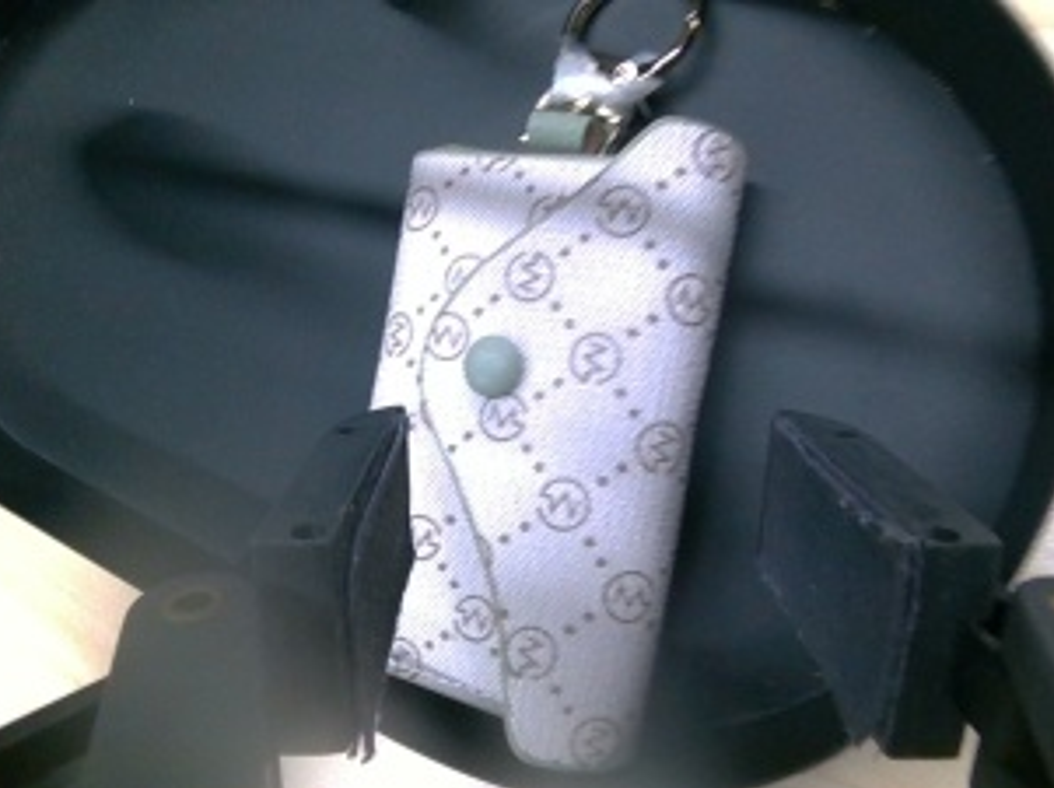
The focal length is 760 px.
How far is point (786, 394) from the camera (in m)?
0.136
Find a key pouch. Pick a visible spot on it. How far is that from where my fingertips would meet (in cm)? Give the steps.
Where the fingertips would meet: pixel (580, 464), depth ≈ 11.2 cm
Key pouch: pixel (565, 250), depth ≈ 12.7 cm
Forward = object depth - fingertip depth = 12.7 - 11.2 = 1.5 cm
Right of the fingertips ≈ -0.1 cm
Down from the fingertips ≈ -3.5 cm
Distance = √(forward² + right² + down²) = √(1.5² + (-0.1)² + (-3.5)²) = 3.8 cm
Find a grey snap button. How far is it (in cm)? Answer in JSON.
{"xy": [491, 358], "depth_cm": 12.7}
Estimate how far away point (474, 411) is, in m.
0.116
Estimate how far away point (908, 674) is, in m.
0.068
